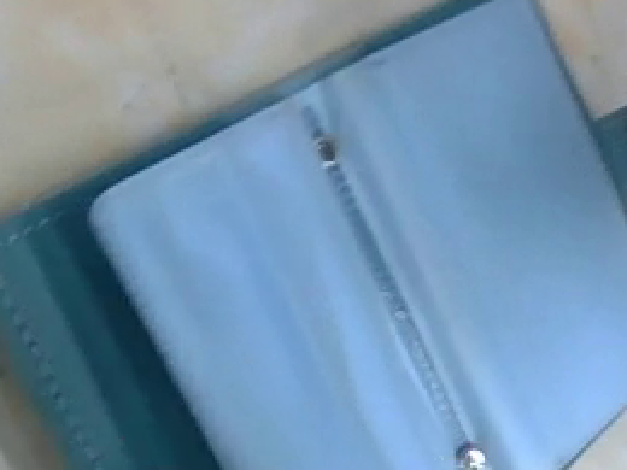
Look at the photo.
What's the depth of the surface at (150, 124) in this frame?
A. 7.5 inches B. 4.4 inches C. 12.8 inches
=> A
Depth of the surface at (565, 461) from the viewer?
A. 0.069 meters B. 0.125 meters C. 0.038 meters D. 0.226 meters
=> D
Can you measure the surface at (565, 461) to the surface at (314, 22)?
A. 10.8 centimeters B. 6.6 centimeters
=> A
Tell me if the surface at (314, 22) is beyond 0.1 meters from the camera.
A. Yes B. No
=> A
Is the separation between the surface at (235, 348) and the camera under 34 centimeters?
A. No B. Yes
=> B
